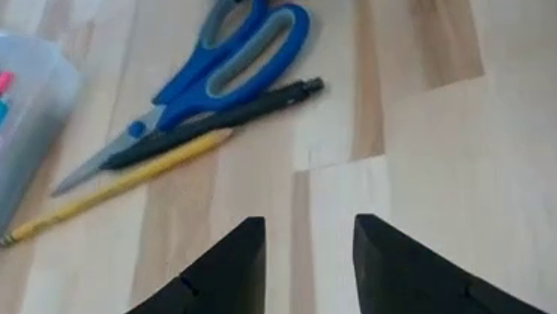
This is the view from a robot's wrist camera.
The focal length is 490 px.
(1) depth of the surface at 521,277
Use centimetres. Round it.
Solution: 16 centimetres
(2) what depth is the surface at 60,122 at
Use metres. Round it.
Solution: 0.34 metres
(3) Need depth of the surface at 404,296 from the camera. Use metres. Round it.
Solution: 0.08 metres
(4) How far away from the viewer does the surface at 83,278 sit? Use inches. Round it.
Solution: 10 inches
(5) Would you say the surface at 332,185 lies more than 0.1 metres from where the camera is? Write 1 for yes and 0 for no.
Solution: 1
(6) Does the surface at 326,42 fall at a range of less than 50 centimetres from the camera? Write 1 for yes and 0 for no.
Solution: 1
